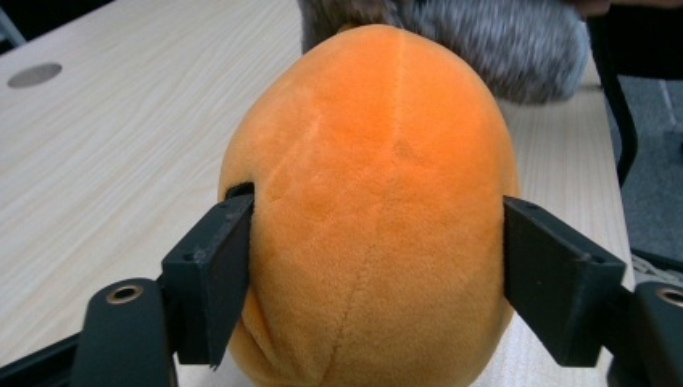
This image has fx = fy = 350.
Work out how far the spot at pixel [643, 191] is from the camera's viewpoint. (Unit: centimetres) Roughly 105.1 centimetres from the viewpoint.
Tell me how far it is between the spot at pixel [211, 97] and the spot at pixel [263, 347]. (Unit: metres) I'd say 0.267 metres.
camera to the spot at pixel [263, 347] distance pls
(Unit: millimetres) It's roughly 83 millimetres from the lens.
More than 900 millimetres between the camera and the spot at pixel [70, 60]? Nope.
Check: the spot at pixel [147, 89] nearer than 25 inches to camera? Yep.
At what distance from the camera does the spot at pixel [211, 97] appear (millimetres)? The camera is 303 millimetres from the spot at pixel [211, 97].
